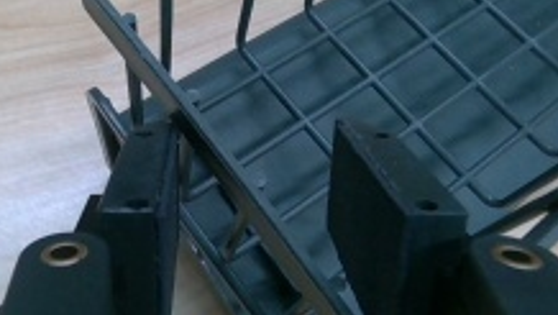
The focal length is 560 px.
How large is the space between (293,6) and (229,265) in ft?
0.438

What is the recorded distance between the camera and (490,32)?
0.216 m

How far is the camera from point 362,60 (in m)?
0.203

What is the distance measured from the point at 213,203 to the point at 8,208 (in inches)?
3.01

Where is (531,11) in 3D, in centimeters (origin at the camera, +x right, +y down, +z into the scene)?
(9.5, -5.6, 22.3)

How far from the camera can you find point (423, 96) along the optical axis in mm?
202

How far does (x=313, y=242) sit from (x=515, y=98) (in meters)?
0.092

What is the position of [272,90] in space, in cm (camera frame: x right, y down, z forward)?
(-0.3, -2.3, 18.9)

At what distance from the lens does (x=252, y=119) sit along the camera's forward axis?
18.4 cm

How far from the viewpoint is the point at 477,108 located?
7.92 inches

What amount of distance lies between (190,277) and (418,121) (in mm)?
92

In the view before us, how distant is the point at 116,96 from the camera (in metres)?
0.208

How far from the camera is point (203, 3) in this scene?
23.2cm

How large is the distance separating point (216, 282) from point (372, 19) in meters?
0.114

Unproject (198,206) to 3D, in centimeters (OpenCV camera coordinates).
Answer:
(-2.4, 1.4, 16.0)

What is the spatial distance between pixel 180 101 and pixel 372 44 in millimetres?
129

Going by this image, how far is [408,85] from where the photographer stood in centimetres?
20.3

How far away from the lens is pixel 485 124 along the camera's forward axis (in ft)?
0.655
